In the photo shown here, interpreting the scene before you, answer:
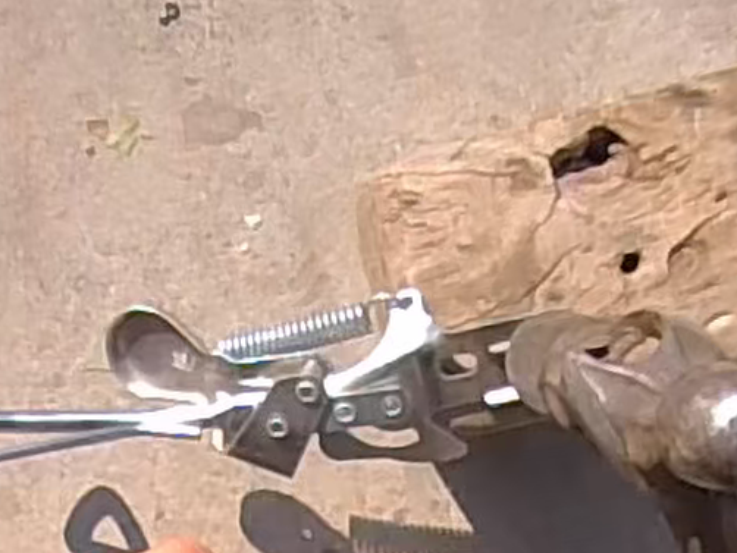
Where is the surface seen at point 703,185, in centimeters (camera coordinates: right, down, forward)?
(12.0, -3.2, 41.8)

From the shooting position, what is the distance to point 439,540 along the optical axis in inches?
20.18

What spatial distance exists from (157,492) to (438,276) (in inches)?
7.30

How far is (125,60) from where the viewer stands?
0.527 m

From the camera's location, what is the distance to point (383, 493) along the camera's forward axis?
51.1 centimetres

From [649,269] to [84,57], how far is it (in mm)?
278

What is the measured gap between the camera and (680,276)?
1.365ft

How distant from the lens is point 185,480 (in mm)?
508

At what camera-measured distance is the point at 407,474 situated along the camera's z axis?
1.676 feet

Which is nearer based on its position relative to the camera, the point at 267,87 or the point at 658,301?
the point at 658,301

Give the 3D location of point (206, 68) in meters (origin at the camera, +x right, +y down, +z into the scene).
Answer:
(-0.076, -0.097, 0.528)

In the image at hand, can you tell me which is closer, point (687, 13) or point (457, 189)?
point (457, 189)

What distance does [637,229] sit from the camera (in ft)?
1.368

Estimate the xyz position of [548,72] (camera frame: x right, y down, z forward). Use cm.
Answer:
(8.2, -9.3, 53.2)

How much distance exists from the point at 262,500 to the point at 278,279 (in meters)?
0.104

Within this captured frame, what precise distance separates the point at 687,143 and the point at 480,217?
0.079 m

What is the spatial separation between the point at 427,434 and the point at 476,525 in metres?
0.112

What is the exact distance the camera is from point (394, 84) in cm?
52.9

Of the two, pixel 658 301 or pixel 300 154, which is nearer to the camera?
pixel 658 301

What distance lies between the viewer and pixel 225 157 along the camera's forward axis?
1.715 ft

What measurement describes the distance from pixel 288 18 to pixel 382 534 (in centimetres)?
24.5
